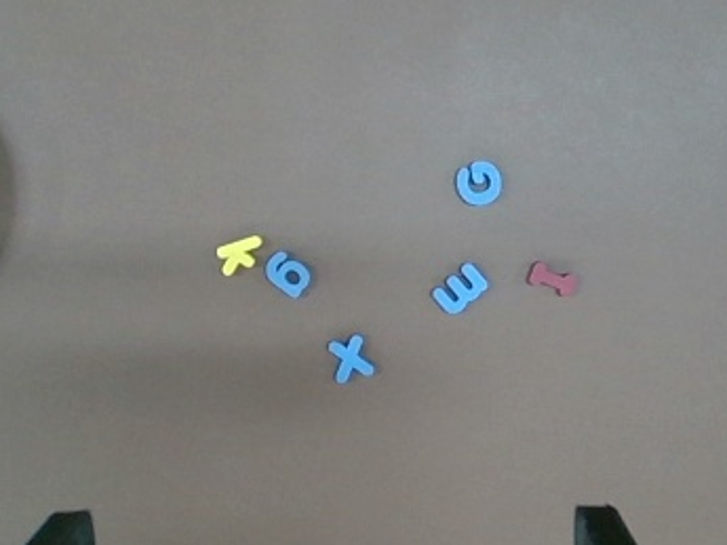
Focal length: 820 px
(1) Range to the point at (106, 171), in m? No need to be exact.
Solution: 0.60
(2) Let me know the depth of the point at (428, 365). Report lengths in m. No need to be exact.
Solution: 0.60
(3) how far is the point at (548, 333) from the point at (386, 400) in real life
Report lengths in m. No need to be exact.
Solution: 0.13
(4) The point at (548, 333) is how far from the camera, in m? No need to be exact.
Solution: 0.60
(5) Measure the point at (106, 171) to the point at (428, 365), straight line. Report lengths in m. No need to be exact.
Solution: 0.28
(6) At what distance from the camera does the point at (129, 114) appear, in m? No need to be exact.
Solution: 0.59
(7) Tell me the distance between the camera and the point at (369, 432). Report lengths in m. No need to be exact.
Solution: 0.61
